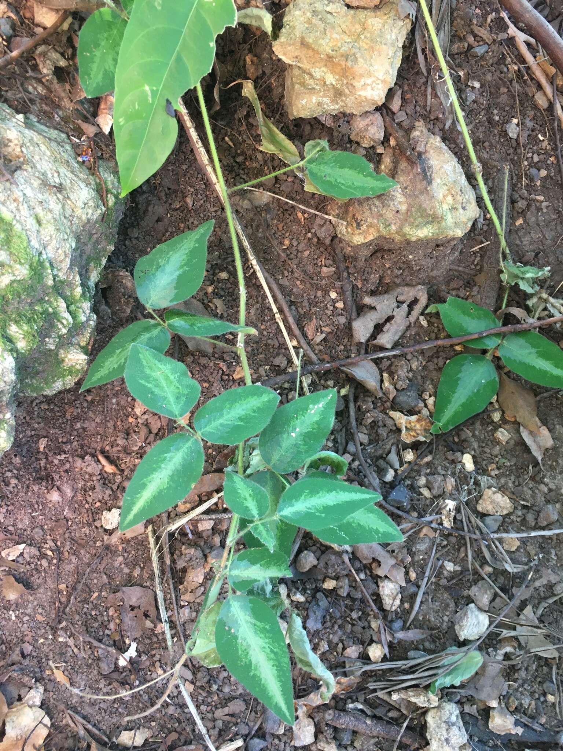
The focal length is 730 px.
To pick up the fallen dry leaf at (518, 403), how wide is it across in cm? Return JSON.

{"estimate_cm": 2.1}

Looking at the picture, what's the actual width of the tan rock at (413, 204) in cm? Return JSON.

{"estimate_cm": 7.5}

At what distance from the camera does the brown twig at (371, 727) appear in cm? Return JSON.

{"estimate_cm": 38.3}

